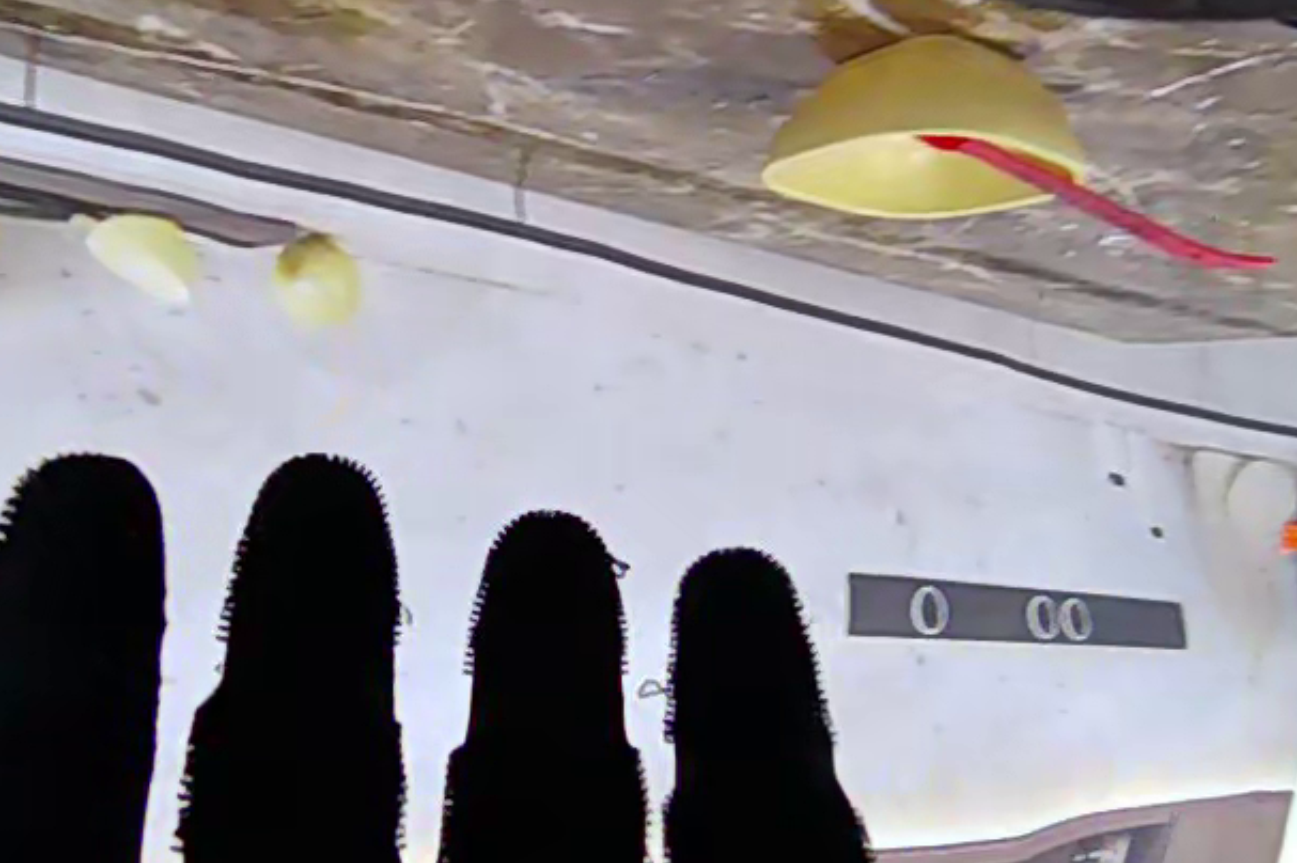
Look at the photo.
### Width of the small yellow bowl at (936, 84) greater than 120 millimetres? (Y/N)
N

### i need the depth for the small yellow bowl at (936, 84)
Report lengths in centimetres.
Close to 36 centimetres.

